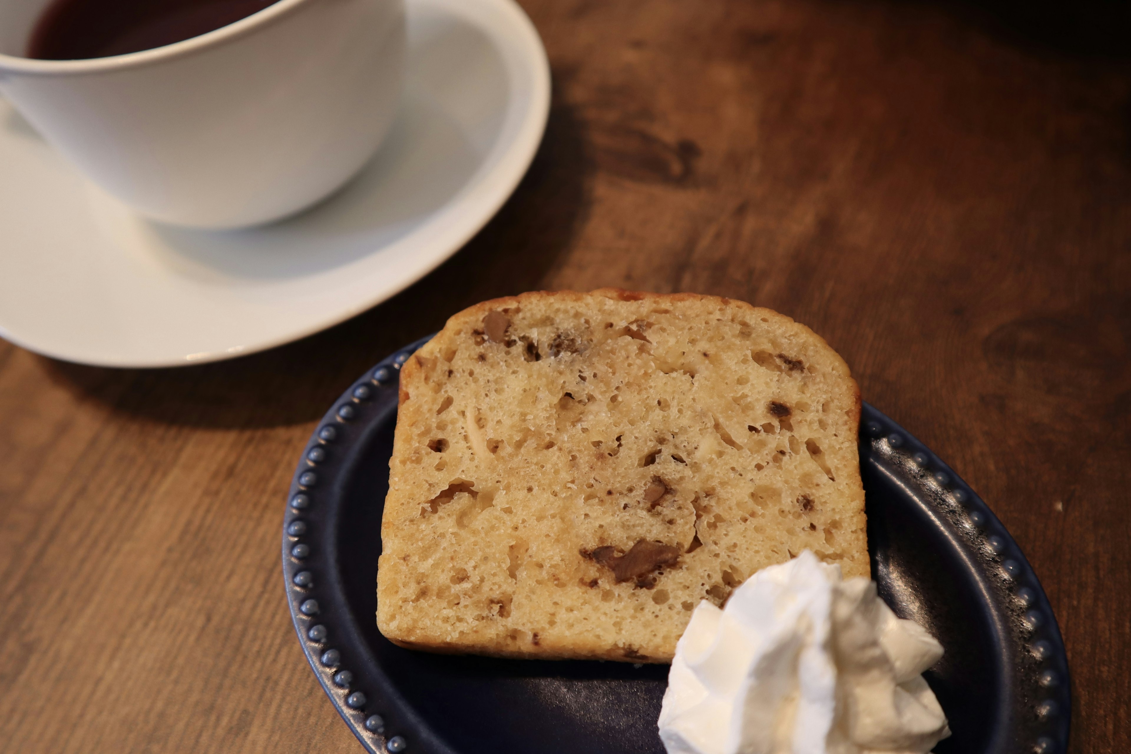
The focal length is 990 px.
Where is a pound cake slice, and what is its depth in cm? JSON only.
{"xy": [611, 473], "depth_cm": 17.2}
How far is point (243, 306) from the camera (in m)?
0.207
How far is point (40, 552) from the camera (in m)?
0.193
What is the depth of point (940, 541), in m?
0.164
